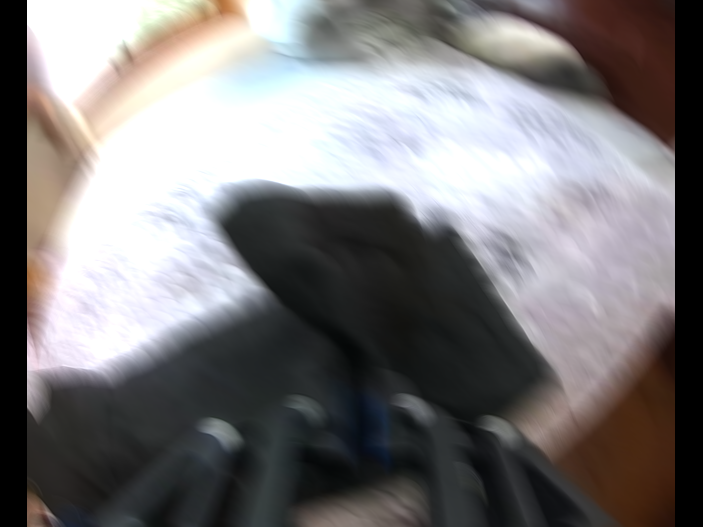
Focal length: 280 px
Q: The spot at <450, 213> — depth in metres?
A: 0.293
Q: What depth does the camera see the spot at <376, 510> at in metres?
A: 0.150
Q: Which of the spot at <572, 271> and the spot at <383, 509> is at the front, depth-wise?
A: spot at <383, 509>
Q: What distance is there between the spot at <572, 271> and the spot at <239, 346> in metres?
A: 0.326
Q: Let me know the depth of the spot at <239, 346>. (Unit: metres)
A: 0.195
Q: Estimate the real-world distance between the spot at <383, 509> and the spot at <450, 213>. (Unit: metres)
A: 0.296
